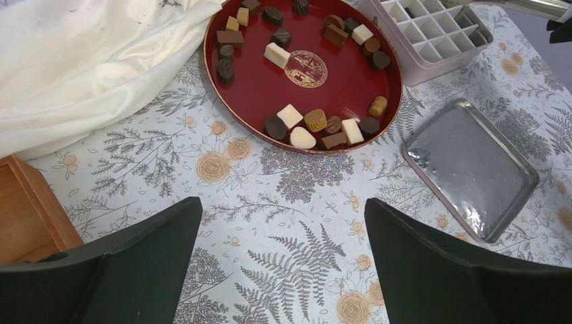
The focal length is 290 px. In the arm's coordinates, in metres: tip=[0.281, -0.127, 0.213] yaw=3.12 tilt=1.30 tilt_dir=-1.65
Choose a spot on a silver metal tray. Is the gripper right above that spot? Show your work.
Silver metal tray: pixel (471, 167)
Where the gripper would land: (246, 252)
Error right in the picture ≈ 0.343 m
Error up in the picture ≈ 0.139 m
Picture right, in the arm's axes = (cos(yaw), sin(yaw)) = (cos(3.12), sin(3.12)) = (-1.000, 0.022)
Picture up, in the arm's axes = (-sin(yaw), cos(yaw)) = (-0.022, -1.000)
Move = error right × picture right + error up × picture up = 0.343 × (-1.000, 0.022) + 0.139 × (-0.022, -1.000) = (-0.346, -0.131) m
Goal = tip + move = (0.281, -0.127) + (-0.346, -0.131) = (-0.065, -0.258) m
Length of the move = √((-0.346)² + (-0.131)²) = 0.370 m
Lined up (within 0.02 m)? 0.370 ≥ 0.02, so no
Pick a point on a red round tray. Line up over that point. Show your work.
Red round tray: pixel (340, 90)
Where the gripper would land: (246, 252)
Error right in the picture ≈ 0.127 m
Error up in the picture ≈ 0.241 m
Picture right, in the arm's axes = (cos(yaw), sin(yaw)) = (cos(3.12), sin(3.12)) = (-1.000, 0.022)
Picture up, in the arm's axes = (-sin(yaw), cos(yaw)) = (-0.022, -1.000)
Move = error right × picture right + error up × picture up = 0.127 × (-1.000, 0.022) + 0.241 × (-0.022, -1.000) = (-0.132, -0.238) m
Goal = tip + move = (0.281, -0.127) + (-0.132, -0.238) = (0.149, -0.365) m
Length of the move = √((-0.132)² + (-0.238)²) = 0.272 m
Lined up already (within 0.02 m)? 0.272 ≥ 0.02, so no
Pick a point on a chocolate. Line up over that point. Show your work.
Chocolate: pixel (225, 70)
Where the gripper would land: (246, 252)
Error right in the picture ≈ -0.045 m
Error up in the picture ≈ 0.232 m
Picture right, in the arm's axes = (cos(yaw), sin(yaw)) = (cos(3.12), sin(3.12)) = (-1.000, 0.022)
Picture up, in the arm's axes = (-sin(yaw), cos(yaw)) = (-0.022, -1.000)
Move = error right × picture right + error up × picture up = -0.045 × (-1.000, 0.022) + 0.232 × (-0.022, -1.000) = (0.040, -0.233) m
Goal = tip + move = (0.281, -0.127) + (0.040, -0.233) = (0.321, -0.360) m
Length of the move = √(0.040² + (-0.233)²) = 0.236 m
Lined up already (within 0.02 m)? 0.236 ≥ 0.02, so no
